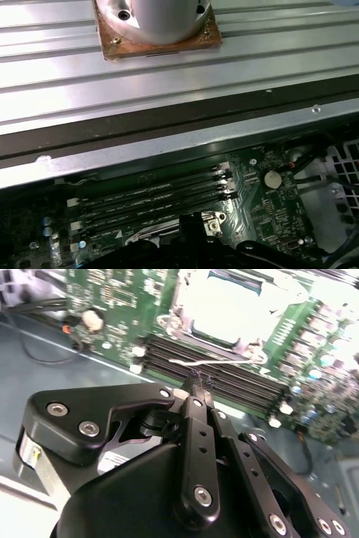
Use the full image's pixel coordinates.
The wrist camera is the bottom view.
Q: What distance is there between point (188, 489) and the thin silvery locking lever located at (224, 361)? In centimetres, please.
A: About 16.4 centimetres.
Q: Is point (209, 380) nearer the camera than the thin silvery locking lever located at (224, 361) is?
A: Yep.
Q: What's the camera's distance to point (188, 489)? In centimetres, please.
A: About 6.1 centimetres.
Q: What's the z-distance of the cpu cover located at (185, 316) from the camera? In centimetres, please.
A: About 18.6 centimetres.
Q: Give the depth of point (342, 394) relative to the camera. In centimetres, please.
A: About 19.9 centimetres.
Q: Find out if point (43, 404) is farther than 9.5 centimetres from the camera
A: Nope.
Q: What is the direct line distance between the cpu cover located at (185, 316) and point (342, 394)? In centimetres, please.
A: About 15.7 centimetres.
Q: Which is closest to the camera between point (227, 405) and point (152, 280)?
A: Point (152, 280).
